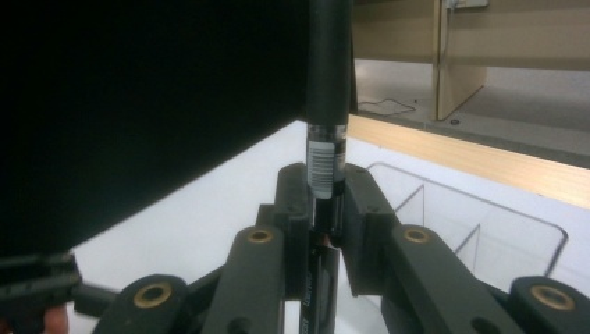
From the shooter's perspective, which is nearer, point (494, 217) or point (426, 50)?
point (494, 217)

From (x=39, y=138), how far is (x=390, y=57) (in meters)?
1.737

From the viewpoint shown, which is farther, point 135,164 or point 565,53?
point 565,53

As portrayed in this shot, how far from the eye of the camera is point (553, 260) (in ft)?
0.533

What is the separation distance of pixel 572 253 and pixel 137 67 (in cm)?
53.9

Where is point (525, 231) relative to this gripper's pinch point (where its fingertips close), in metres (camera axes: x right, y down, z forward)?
(0.128, 0.032, 0.065)

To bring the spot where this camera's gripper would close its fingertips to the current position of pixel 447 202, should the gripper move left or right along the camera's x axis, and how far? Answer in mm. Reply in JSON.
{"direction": "right", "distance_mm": 98}

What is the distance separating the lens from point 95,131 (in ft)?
1.341

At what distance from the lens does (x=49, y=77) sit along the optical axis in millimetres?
356

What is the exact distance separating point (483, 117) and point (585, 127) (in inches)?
16.16

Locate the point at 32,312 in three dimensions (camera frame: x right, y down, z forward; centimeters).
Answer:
(-16.3, 9.1, 18.7)

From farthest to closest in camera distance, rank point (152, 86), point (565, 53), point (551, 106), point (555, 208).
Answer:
point (551, 106) > point (565, 53) > point (152, 86) > point (555, 208)

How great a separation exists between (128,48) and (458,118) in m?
1.719

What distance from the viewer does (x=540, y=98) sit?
1.687m

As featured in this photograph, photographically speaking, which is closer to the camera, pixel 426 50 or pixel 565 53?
pixel 565 53

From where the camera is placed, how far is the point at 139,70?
0.435m

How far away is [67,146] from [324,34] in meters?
0.427

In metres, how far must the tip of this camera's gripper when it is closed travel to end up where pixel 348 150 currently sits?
0.361

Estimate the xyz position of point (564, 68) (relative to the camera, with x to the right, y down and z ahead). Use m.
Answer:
(1.116, -0.406, 1.245)

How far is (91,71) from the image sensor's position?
1.275ft

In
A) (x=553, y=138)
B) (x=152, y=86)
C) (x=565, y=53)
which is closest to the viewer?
(x=152, y=86)

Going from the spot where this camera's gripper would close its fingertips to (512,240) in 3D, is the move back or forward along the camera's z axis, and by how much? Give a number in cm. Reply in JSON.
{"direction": "forward", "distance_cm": 7.4}

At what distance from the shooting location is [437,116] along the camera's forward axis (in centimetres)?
171.5

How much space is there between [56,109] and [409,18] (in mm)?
1615

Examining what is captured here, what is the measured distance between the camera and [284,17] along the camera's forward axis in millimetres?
619

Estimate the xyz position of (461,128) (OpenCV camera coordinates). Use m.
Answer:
(0.889, -0.204, 1.607)

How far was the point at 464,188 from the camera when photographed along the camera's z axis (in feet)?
1.130
